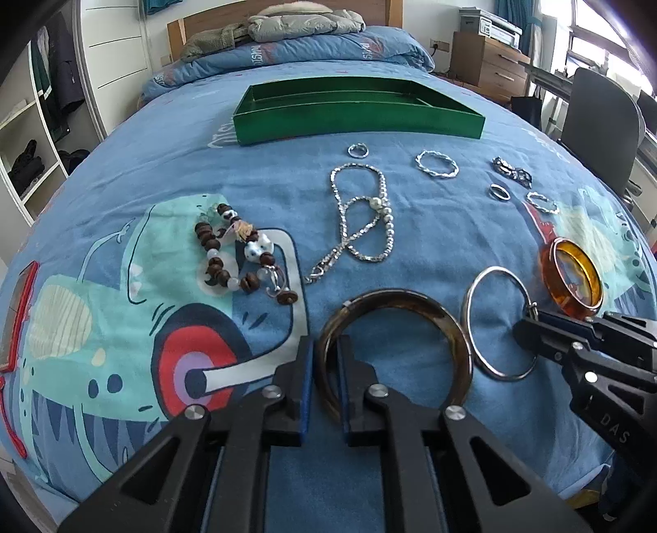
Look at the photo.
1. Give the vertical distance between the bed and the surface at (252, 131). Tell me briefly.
The surface at (252, 131) is 17 mm above the bed.
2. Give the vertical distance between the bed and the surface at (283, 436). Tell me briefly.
Relative to the bed, the height of the surface at (283, 436) is 36 mm.
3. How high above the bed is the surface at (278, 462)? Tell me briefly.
Relative to the bed, the height of the surface at (278, 462) is 0 mm.
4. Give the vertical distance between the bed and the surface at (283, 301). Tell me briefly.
The surface at (283, 301) is 0 mm above the bed.
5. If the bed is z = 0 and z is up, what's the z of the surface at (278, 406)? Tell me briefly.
Relative to the bed, the height of the surface at (278, 406) is 33 mm.
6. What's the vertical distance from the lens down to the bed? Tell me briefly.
The lens's height over the bed is 116 mm.
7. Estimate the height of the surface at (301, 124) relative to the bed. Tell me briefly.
Measured up from the bed, the surface at (301, 124) is at 16 mm.
